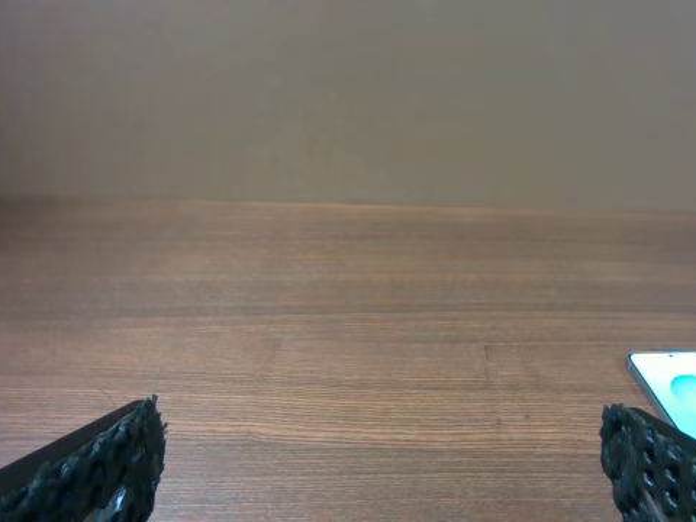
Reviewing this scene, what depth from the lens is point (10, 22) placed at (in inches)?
22.39

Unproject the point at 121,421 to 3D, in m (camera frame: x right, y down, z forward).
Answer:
(-0.039, 0.028, 0.085)

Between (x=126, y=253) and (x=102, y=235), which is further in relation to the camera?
(x=102, y=235)

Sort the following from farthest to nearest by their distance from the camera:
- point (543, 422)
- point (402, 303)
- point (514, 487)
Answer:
point (402, 303) → point (543, 422) → point (514, 487)

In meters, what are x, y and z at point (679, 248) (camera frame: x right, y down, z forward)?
(0.383, -0.014, 0.506)

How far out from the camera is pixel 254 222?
584mm

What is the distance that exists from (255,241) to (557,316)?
32.9 cm

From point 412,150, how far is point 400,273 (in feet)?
0.64

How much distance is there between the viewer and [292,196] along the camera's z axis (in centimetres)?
63.9

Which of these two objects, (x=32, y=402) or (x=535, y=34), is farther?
(x=535, y=34)

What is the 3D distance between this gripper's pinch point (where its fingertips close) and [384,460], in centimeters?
21.2

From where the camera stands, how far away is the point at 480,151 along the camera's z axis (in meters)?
0.58

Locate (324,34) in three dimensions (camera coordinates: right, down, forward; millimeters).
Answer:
(-26, -256, 534)

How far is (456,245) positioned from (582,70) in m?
0.25

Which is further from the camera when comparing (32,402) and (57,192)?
(57,192)

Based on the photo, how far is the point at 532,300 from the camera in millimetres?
428

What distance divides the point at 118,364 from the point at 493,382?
0.931ft

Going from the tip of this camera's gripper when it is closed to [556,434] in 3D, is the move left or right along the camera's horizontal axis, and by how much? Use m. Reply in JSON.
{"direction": "right", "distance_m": 0.129}

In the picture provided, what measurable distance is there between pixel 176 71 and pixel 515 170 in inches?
16.99

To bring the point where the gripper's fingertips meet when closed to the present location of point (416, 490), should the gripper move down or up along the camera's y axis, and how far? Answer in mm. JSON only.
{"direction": "down", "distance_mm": 99}

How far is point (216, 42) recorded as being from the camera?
552 millimetres

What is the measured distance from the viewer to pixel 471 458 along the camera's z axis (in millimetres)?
285

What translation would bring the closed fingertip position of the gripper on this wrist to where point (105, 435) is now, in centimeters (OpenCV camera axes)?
(-4.8, -0.5, -1.4)

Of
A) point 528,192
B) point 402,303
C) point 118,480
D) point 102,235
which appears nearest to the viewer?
point 118,480

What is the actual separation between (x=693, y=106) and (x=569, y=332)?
14.38 inches

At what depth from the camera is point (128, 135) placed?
62.0cm

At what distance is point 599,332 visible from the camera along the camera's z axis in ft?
1.25
